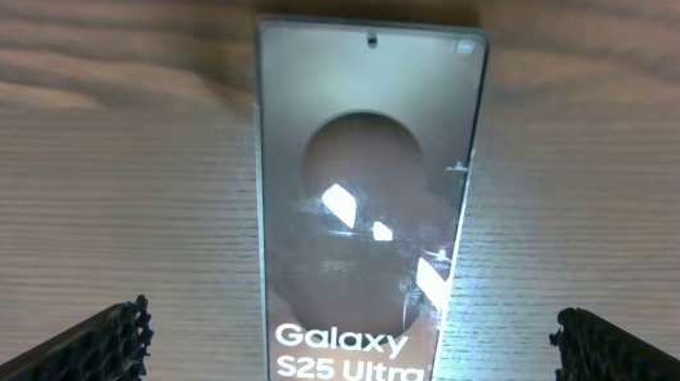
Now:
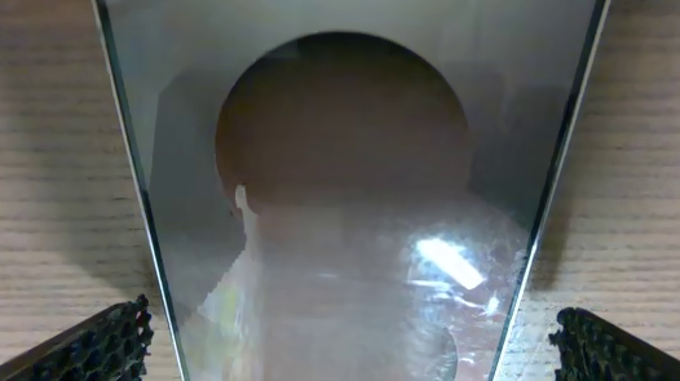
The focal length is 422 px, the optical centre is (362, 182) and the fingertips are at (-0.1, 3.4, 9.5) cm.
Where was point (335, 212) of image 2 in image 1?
[354, 200]
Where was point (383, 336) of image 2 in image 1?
[381, 273]
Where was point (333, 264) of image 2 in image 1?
[354, 228]
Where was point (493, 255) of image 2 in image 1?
[440, 224]
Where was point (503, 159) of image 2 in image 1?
[441, 173]
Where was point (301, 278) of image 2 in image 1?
[334, 238]
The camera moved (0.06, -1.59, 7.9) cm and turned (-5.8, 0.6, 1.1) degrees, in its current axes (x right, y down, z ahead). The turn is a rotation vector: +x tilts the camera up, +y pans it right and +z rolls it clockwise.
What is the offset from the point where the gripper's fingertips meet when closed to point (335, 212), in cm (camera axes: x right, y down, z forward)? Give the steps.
Match in image 1: (354, 200)
Lens distortion: small
With the camera's turn undone = (354, 200) rotated by (5.8, -0.6, -1.1) degrees = (350, 157)
Shift in y = 157 - 212 = -55 px
Pixels from centre = 157 - 182 = -25 px
Depth = (focal length * move down - pixels from centre * move ahead) / shift = (422 * (-1.59) - (-25) * 7.9) / (-55) = (-670.98 - (-197.5)) / (-55) = -473.48 / (-55) = 8.6 cm
Right of the camera = (x - centre x) * depth / focal length = (335 - 362) * 8.6 / 422 = -0.6 cm
Down from the camera = (y - centre y) * depth / focal length = (212 - 182) * 8.6 / 422 = 0.6 cm
From the fingertips = (right, down, depth) - fingertips = (-0.6, 0.6, 8.6) - (-0.1, 3.4, 9.5) = (-0.5, -2.8, -0.9) cm
Would the fingertips close on that exact spot? no
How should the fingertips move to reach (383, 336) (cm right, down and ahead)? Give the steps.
Match in image 1: (381, 273)
Lens distortion: small
With the camera's turn undone = (381, 273) rotated by (5.8, -0.6, -1.1) degrees = (378, 229)
Shift in y = 229 - 336 = -107 px
Pixels from centre = 229 - 182 = 47 px
Depth = (focal length * move down - pixels from centre * move ahead) / shift = (422 * (-1.59) - 47 * 7.9) / (-107) = (-670.98 - 371.3) / (-107) = -1042.28 / (-107) = 9.7 cm
Right of the camera = (x - centre x) * depth / focal length = (383 - 362) * 9.7 / 422 = 0.5 cm
Down from the camera = (y - centre y) * depth / focal length = (336 - 182) * 9.7 / 422 = 3.5 cm
From the fingertips = (right, down, depth) - fingertips = (0.5, 3.5, 9.7) - (-0.1, 3.4, 9.5) = (0.6, 0.1, 0.2) cm
Would the fingertips close on that exact spot? yes
